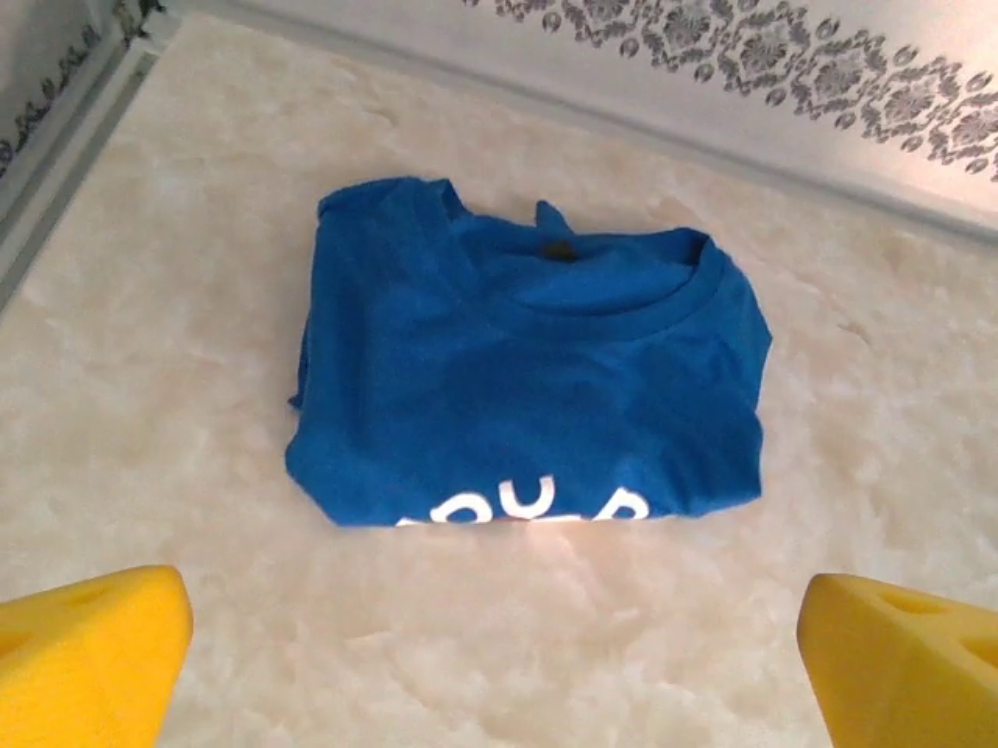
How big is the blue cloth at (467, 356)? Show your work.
True size ≈ 25.3 cm
Edges: (301, 345), (760, 378)
Apparent size = sqrt((760 - 301)^2 + (378 - 345)^2) = 460 px
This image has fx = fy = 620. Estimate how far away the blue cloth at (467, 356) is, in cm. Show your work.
Depth = focal length * true size / apparent size = 620 * 25.3 / 460 = 34.1 cm
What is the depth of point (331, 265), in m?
0.31
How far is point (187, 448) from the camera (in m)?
0.30
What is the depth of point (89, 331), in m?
0.32
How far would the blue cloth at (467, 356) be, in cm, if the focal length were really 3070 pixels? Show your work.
Depth = focal length * true size / apparent size = 3070 * 25.3 / 460 = 168.8 cm
